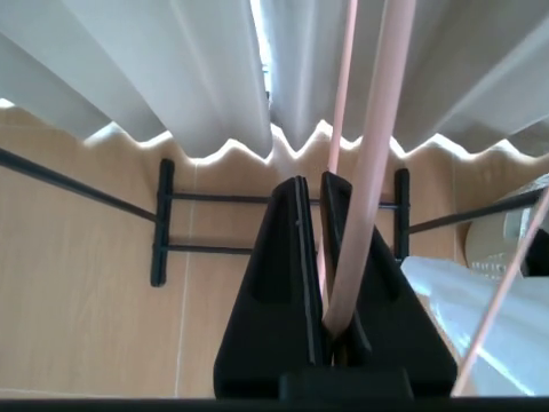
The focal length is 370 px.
How distant is the surface at (254, 141) from the surface at (315, 73)? Answer: ~37.1 cm
Estimate how far from the lens the surface at (63, 21) is. Answer: ~61.7 cm
I need to know which of the surface at (165, 22) and the surface at (254, 141) is farther from the camera. Answer: the surface at (254, 141)
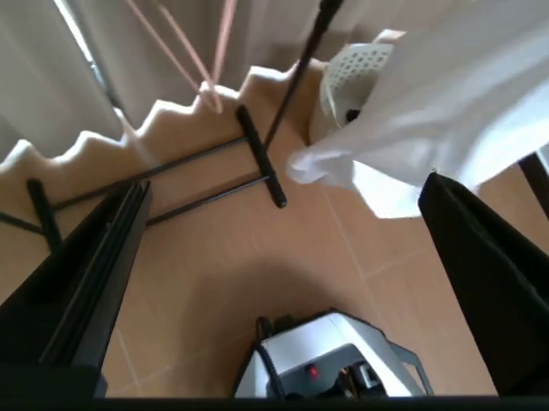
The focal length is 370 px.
How distant is the surface at (144, 312) from the surface at (191, 293)? Answer: ~16.0 cm
Estimate how far from the lens the surface at (342, 234) is. Answer: ~136.2 cm
I need to know which of the surface at (144, 312) and the surface at (90, 29) is farther from the camera. Answer: the surface at (144, 312)
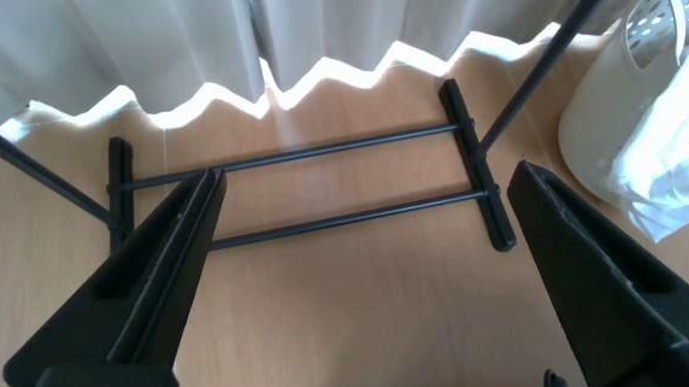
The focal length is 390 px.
How distant is the surface at (23, 163) from the surface at (361, 173)? Answer: ~57.8 cm
Estimate how far from the lens the surface at (361, 173) is. Answer: ~85.2 cm
I need to know which of the surface at (23, 163) and the surface at (314, 70) is farther from the camera. Answer: the surface at (314, 70)
